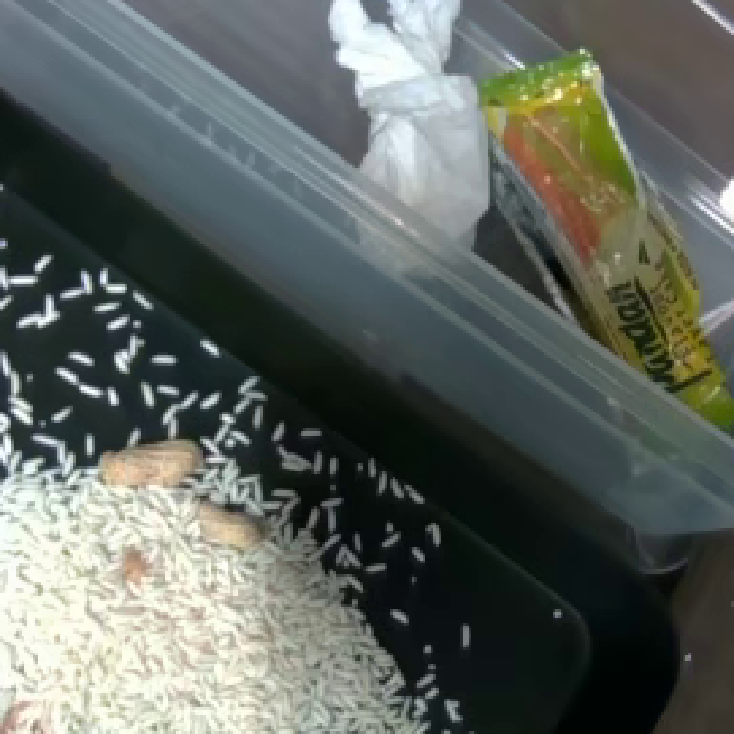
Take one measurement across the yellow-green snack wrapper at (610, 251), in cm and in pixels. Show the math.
Physical size ~ 4.0 cm
Opposite edges: (563, 275), (670, 223)
Apparent size = sqrt((670 - 563)**2 + (275 - 223)**2) = 119 px
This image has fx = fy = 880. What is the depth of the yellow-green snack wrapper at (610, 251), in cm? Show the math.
Distance = focal length * physical size / apparent size = 880 * 4.0 / 119 = 29.6 cm
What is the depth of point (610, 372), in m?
0.184
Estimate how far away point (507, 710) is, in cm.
26.7
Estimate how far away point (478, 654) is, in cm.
26.7
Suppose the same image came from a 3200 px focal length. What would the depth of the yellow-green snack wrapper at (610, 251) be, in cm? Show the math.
Distance = focal length * physical size / apparent size = 3200 * 4.0 / 119 = 107.6 cm
